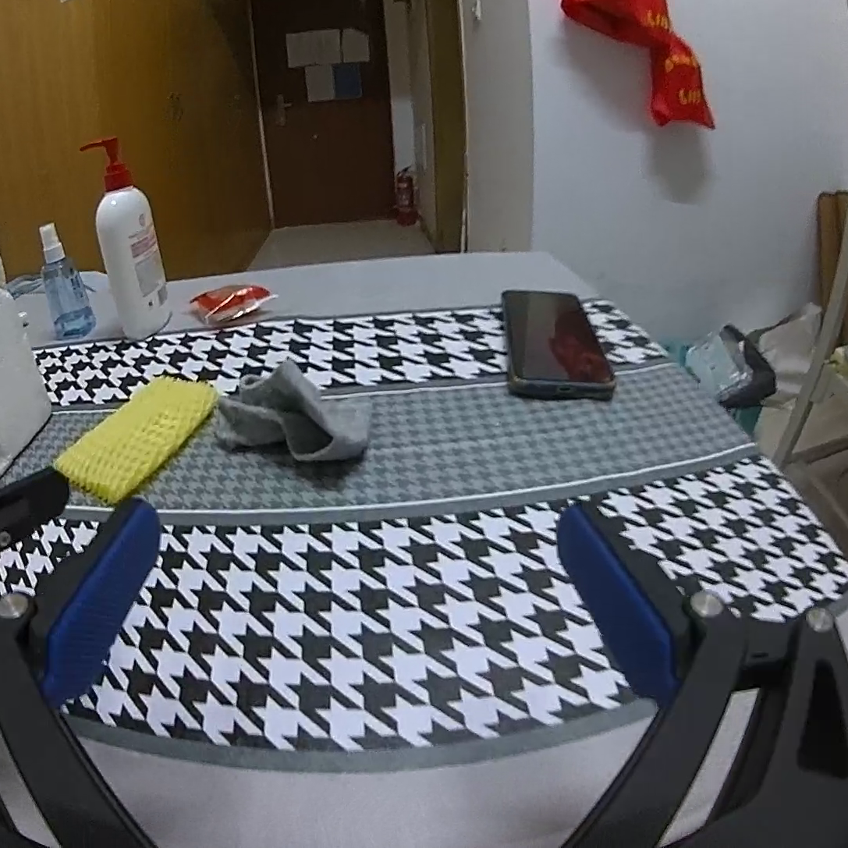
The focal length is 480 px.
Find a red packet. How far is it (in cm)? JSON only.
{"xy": [232, 301], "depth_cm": 43.9}
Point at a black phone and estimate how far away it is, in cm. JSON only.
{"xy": [555, 345], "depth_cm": 34.0}
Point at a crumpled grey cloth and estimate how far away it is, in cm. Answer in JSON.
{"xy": [292, 413], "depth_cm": 25.7}
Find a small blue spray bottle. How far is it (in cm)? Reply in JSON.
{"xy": [67, 291], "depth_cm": 44.6}
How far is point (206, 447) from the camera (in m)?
0.289
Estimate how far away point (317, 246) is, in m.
3.319
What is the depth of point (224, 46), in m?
2.397
